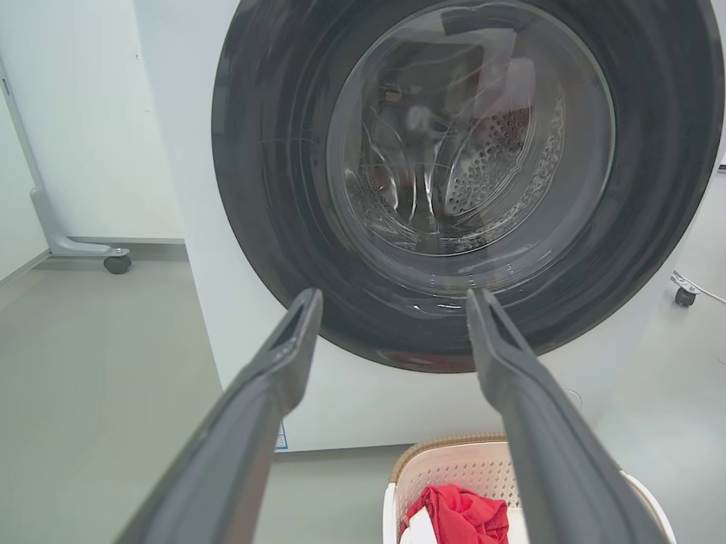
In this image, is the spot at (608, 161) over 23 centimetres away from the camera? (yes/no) yes
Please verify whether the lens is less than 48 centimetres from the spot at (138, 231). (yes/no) no
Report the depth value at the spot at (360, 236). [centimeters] 41.2 centimetres
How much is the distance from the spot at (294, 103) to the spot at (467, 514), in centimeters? 49.3 centimetres
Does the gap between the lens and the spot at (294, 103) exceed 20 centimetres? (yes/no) yes
